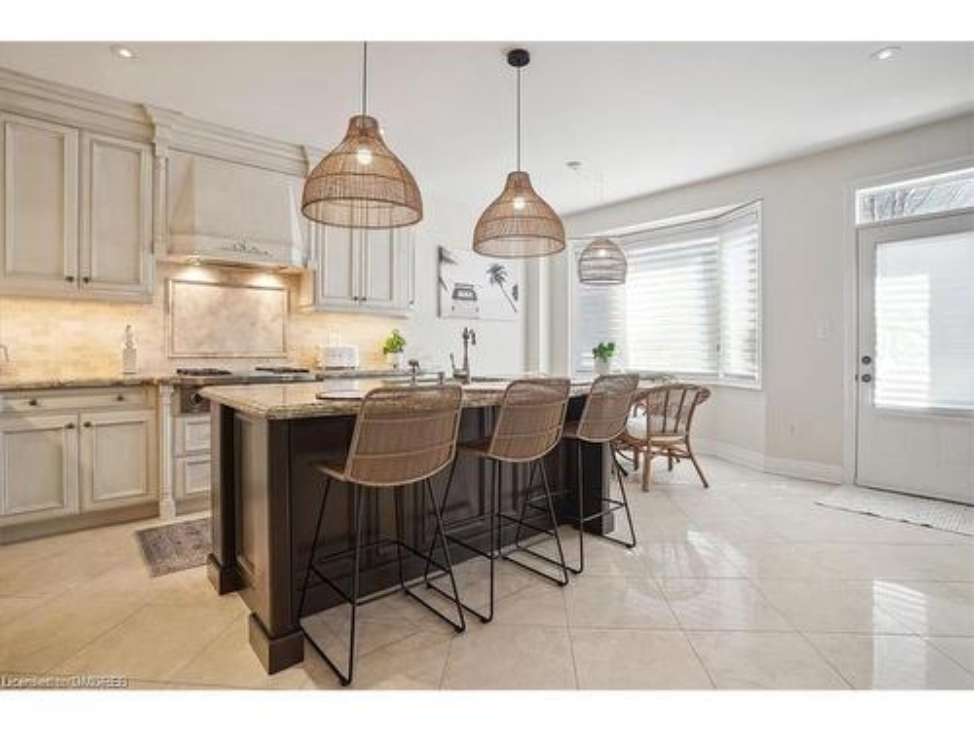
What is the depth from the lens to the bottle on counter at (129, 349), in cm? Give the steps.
Edge pixels: (130, 324), (129, 375)
True size across the view ≈ 35.8 cm
Size in the image = √((130 - 129)² + (375 - 324)²) = 51 px
Focal length ≈ 500 px
Depth = focal length · true size / size in the image = 500 · 35.8 / 51 = 351.0 cm
